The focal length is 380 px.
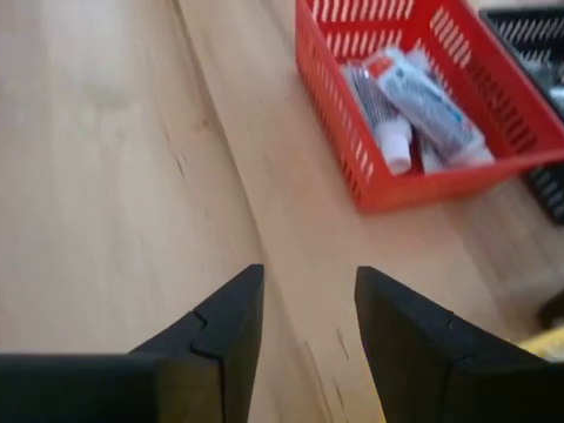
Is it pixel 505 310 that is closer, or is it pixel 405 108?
pixel 505 310

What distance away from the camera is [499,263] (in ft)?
0.723

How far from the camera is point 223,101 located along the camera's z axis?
9.68 inches

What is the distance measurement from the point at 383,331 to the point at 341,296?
0.113 meters

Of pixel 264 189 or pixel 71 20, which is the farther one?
pixel 71 20

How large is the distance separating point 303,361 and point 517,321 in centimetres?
12.1

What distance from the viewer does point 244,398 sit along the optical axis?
0.259 ft

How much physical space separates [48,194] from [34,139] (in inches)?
1.51

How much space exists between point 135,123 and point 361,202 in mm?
140

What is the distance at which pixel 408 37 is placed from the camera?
0.918ft

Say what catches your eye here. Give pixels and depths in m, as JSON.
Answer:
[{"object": "table", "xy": [73, 176], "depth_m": 0.204}, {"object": "red basket", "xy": [455, 176], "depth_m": 0.178}]

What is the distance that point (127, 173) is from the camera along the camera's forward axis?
0.210 metres

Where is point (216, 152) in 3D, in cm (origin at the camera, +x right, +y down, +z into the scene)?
(-3.9, -3.5, 22.6)

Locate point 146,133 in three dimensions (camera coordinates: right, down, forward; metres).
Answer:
(-0.080, -0.046, 0.225)

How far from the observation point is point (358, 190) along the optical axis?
0.698 ft

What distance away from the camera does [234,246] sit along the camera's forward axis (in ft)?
0.655

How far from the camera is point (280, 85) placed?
0.260 meters

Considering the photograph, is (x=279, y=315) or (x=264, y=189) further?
(x=264, y=189)
